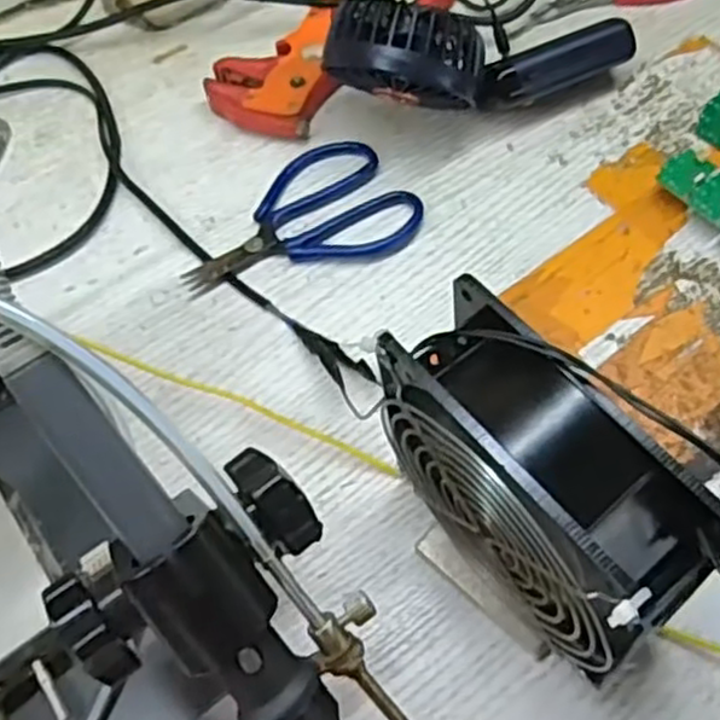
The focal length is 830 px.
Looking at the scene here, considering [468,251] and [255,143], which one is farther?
[255,143]

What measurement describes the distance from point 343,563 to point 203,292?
161 millimetres

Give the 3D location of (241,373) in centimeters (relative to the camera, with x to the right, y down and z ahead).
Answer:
(-5.6, 0.6, 41.0)

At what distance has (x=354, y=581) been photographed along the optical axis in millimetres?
352

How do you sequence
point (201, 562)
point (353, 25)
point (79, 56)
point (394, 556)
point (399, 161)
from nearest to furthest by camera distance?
point (201, 562), point (394, 556), point (353, 25), point (399, 161), point (79, 56)

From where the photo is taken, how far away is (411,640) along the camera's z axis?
13.35 inches

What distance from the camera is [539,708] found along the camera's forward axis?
0.320 m

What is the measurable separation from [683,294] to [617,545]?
0.196 m

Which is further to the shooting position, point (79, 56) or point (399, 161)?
point (79, 56)

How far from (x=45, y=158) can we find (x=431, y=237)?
0.231m

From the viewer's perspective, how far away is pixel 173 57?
53.3 cm

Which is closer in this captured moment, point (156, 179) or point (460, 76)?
point (460, 76)

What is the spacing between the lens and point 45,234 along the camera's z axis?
0.466m

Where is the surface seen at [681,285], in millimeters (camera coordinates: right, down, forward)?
(165, -38, 409)

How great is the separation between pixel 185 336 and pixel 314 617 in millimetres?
233

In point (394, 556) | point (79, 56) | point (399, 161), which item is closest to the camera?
point (394, 556)

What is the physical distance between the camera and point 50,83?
0.526 m

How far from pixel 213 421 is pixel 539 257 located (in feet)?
0.602

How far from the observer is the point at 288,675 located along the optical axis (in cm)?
21.0

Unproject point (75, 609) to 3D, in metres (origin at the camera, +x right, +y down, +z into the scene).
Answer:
(-0.071, 0.063, 0.223)

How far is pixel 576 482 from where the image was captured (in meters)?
0.261

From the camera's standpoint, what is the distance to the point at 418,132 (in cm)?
47.9

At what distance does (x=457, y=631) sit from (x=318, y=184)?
9.92 inches
